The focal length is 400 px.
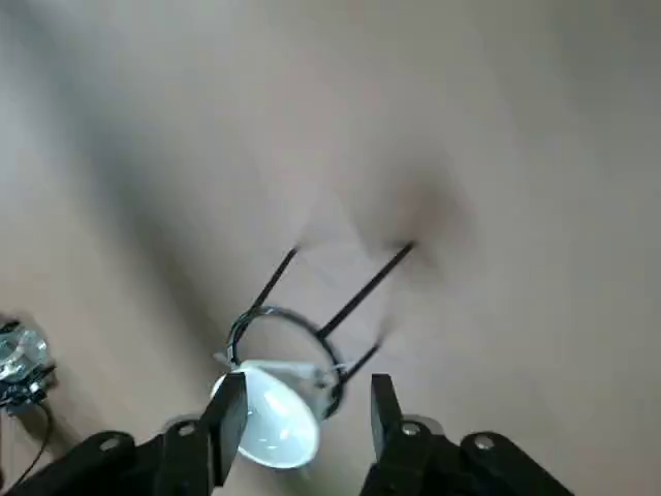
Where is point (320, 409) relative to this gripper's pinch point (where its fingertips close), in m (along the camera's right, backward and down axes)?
(0.004, -0.023, 0.017)

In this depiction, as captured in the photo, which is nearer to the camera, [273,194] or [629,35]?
[629,35]

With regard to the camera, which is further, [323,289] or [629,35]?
[323,289]

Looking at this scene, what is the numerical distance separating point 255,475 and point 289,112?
1.488 feet

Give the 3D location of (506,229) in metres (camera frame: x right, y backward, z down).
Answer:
(0.124, -0.283, -0.014)

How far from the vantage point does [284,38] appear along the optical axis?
299 mm

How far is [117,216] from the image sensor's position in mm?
450

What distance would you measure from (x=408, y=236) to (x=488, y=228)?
0.059m

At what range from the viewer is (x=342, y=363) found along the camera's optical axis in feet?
1.274

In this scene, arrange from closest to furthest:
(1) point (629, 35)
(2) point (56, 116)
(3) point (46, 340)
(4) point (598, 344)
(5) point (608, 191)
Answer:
(1) point (629, 35) < (5) point (608, 191) < (4) point (598, 344) < (2) point (56, 116) < (3) point (46, 340)

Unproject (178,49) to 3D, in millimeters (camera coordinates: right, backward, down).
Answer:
(-132, -340, -172)

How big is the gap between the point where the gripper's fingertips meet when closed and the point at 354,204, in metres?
0.193

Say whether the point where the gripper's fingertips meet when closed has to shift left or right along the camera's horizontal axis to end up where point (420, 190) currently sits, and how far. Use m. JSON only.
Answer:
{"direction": "right", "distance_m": 0.075}

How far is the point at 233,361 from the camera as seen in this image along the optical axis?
0.302 metres

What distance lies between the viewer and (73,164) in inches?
17.72

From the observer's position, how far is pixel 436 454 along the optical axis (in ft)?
0.328

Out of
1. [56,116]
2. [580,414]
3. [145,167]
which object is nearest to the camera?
[580,414]

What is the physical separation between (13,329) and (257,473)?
1.485 ft

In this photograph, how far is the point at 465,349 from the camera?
329mm

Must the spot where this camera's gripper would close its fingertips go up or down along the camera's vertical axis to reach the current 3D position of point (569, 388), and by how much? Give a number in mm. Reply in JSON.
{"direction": "down", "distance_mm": 52}

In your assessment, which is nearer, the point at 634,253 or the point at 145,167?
the point at 634,253

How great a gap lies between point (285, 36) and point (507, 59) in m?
0.159

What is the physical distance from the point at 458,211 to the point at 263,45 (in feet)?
0.641

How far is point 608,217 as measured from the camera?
254 mm

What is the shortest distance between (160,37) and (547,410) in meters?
0.449

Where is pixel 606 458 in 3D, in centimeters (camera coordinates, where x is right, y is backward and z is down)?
(21.6, -31.2, 16.4)

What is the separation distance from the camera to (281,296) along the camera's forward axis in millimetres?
391
